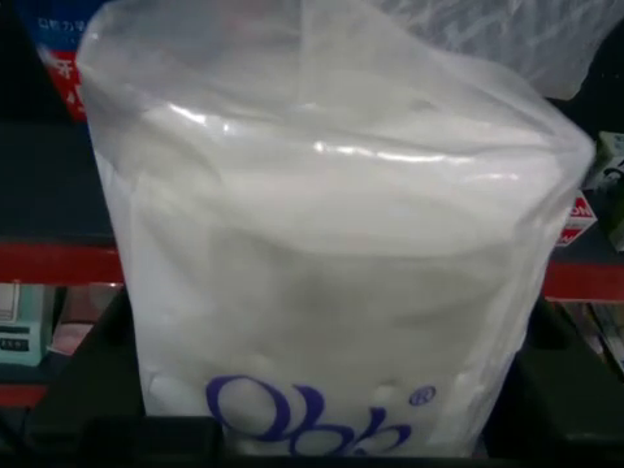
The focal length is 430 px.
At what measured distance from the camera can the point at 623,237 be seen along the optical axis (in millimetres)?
412

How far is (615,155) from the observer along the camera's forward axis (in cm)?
43.0

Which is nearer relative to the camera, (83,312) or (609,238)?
(609,238)

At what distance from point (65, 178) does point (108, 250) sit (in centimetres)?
8.8

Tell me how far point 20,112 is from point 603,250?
0.576m

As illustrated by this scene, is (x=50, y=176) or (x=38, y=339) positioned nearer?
(x=50, y=176)

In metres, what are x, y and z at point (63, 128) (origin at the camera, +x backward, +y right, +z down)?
(-0.408, -0.248, -0.105)

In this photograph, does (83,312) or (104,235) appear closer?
(104,235)

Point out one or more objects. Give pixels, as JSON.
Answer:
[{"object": "white plastic-wrapped paper roll pack", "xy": [323, 234]}]

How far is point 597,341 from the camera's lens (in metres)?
0.822

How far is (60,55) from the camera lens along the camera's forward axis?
0.868 ft

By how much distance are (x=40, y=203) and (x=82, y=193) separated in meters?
0.034

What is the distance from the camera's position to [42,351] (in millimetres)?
663

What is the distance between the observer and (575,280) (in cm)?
41.6

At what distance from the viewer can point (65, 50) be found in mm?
263

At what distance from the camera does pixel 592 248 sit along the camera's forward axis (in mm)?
417

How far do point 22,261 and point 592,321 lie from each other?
0.939 m

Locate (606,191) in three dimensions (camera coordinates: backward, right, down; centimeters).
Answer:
(-45.1, 29.1, -4.2)
